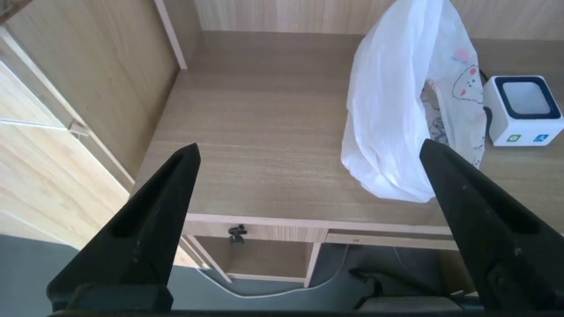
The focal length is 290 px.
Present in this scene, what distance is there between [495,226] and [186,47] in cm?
61.0

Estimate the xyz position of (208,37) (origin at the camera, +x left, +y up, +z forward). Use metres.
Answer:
(0.163, 0.288, 0.650)

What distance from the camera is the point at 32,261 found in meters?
1.12

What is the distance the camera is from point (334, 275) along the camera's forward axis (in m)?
1.02

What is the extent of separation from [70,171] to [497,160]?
69.6 centimetres

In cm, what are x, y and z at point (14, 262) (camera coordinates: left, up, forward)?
(102.9, -37.9, 111.9)

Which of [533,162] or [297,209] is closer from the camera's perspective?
[297,209]

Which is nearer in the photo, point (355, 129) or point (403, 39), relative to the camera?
point (403, 39)

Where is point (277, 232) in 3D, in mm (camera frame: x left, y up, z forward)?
(6, -116, 493)

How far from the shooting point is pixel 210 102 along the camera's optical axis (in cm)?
53.5

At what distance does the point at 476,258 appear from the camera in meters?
0.09

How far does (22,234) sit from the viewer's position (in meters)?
1.09

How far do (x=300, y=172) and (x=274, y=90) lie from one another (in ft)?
0.63

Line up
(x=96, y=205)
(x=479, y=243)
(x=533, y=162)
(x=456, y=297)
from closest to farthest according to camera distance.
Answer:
(x=479, y=243)
(x=533, y=162)
(x=96, y=205)
(x=456, y=297)

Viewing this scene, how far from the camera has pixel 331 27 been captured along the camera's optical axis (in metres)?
0.64

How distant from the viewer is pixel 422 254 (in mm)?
1065

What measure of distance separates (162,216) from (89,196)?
0.57 meters

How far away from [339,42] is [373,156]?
1.161 feet

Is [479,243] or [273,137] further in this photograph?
[273,137]

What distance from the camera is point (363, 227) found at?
40.9 cm

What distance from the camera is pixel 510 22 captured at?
61.3 centimetres

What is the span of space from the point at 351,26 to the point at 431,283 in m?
0.89

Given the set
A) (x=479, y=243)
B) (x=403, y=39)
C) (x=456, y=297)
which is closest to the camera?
(x=479, y=243)
